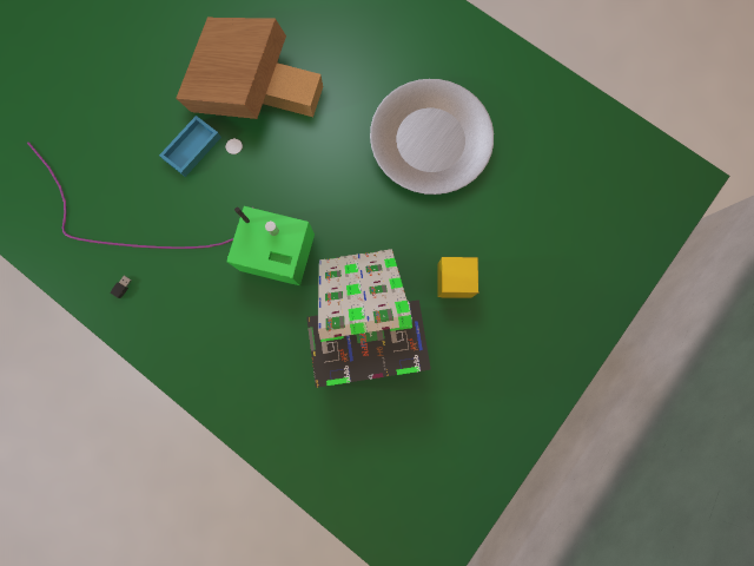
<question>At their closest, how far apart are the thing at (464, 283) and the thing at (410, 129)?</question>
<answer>Around 99 mm</answer>
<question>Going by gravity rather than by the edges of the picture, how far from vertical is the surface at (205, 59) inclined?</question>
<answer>Around 73°</answer>
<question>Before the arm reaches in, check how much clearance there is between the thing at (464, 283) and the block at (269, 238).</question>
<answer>Around 183 mm</answer>
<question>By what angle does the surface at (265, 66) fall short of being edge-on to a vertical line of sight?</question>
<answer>Around 18°</answer>
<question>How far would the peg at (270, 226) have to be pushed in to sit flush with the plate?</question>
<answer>Around 22 mm</answer>
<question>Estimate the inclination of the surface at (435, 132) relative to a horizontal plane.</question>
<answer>Around 0°</answer>
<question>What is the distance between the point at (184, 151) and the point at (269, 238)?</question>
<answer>Around 216 mm</answer>
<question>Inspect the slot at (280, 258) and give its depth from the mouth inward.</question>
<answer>Around 10 mm</answer>
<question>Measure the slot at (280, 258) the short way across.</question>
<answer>Around 11 mm</answer>
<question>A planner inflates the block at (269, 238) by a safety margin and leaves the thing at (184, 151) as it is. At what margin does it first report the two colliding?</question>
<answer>Around 125 mm</answer>
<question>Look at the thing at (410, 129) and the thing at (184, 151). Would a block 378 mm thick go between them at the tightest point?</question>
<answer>No</answer>
